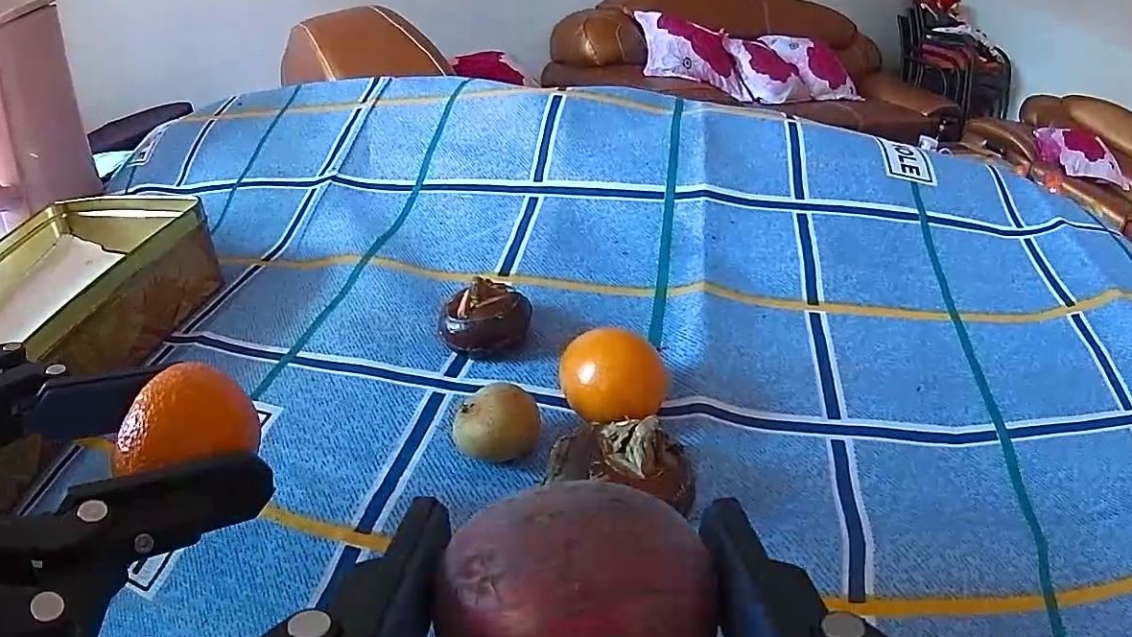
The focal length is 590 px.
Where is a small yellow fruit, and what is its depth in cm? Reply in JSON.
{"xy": [497, 423], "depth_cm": 18.7}
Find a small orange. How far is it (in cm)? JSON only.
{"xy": [193, 410], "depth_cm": 12.3}
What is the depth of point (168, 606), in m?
0.141
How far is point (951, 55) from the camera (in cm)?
266.9
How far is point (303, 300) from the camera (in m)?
0.278
